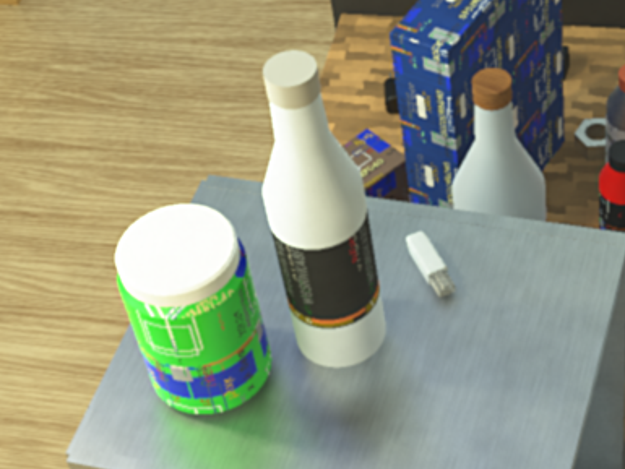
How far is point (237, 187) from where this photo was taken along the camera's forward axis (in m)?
1.133

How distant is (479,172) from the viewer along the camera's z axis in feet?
4.031

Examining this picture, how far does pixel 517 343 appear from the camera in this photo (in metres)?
1.001

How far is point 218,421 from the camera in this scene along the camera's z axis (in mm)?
992

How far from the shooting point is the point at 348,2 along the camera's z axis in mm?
1723

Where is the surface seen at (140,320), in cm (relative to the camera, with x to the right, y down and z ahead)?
(-10.3, 5.2, 93.6)

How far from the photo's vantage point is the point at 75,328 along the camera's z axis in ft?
7.779

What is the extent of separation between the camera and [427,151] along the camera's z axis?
4.472ft

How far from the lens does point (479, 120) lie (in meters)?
1.199

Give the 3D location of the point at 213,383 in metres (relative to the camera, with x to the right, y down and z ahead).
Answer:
(-0.062, 0.093, 0.967)

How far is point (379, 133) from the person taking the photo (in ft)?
5.239
